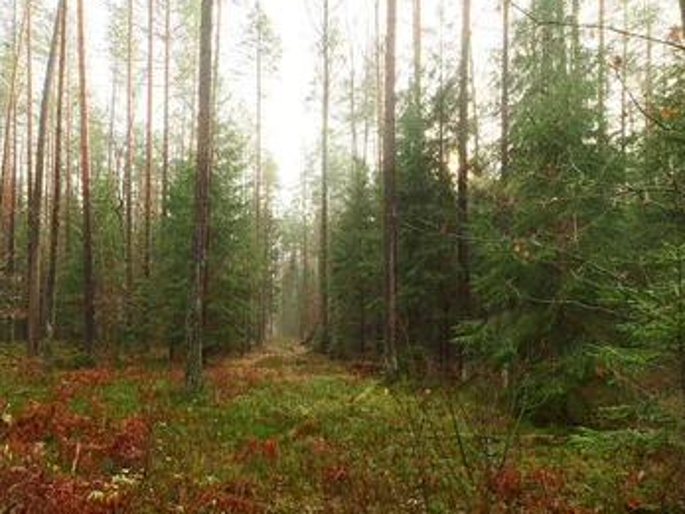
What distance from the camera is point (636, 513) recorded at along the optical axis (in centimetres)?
556

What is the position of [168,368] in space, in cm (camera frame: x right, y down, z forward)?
(-638, 406, 1613)

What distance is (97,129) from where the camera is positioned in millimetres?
32890

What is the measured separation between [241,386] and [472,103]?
1439cm

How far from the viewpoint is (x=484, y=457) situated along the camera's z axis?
20.4ft

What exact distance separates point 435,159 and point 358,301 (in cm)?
716

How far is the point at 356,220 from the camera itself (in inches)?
876

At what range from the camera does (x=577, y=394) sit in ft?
31.0

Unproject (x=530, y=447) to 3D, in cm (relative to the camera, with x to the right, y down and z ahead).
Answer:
(313, 332, 840)

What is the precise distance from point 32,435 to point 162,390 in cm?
484

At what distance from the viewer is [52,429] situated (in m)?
7.07

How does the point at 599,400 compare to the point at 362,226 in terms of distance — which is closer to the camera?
the point at 599,400

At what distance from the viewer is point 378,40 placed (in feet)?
80.8

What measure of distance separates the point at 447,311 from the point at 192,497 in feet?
42.5

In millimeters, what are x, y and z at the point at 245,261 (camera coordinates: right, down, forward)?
(-4191, 269, 19540)

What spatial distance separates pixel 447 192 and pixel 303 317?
27701 mm

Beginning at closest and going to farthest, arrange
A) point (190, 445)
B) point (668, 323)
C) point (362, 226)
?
point (668, 323)
point (190, 445)
point (362, 226)

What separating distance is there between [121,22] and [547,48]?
17.3 metres

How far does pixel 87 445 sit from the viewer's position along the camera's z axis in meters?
5.89

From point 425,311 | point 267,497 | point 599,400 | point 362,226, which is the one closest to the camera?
point 267,497

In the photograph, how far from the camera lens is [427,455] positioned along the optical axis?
7.35 meters

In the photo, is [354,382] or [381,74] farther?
[381,74]

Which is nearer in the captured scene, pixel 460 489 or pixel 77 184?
pixel 460 489
